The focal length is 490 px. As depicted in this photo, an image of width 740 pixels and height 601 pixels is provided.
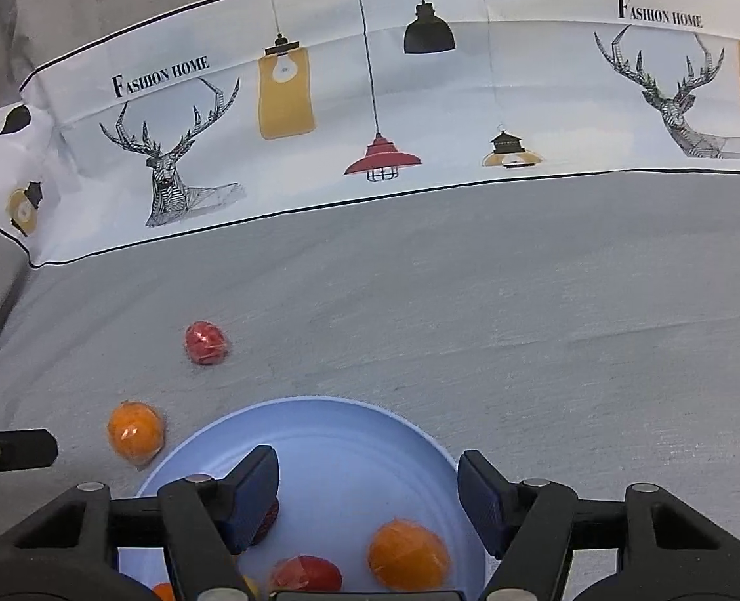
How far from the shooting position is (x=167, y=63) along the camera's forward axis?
1.704ft

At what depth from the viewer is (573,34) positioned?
481mm

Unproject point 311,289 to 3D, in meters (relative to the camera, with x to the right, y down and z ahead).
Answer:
(-0.047, -0.010, 0.396)

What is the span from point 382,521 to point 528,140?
1.420ft

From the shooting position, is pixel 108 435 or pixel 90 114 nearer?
pixel 108 435

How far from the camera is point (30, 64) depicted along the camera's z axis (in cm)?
50.6

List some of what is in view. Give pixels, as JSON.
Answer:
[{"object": "white printed band", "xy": [439, 94]}]

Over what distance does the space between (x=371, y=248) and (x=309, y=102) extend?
21.9 cm

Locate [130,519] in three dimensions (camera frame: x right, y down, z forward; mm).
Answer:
(-46, 41, 80)

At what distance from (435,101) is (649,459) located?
430mm

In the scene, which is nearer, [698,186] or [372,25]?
[698,186]

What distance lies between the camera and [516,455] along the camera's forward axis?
0.855ft

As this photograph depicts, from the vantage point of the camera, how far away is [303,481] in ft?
0.87

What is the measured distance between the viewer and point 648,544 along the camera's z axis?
6.3 cm

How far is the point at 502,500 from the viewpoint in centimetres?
9.2

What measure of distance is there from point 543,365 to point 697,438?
0.370 feet

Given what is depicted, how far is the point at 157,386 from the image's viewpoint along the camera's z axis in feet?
1.14
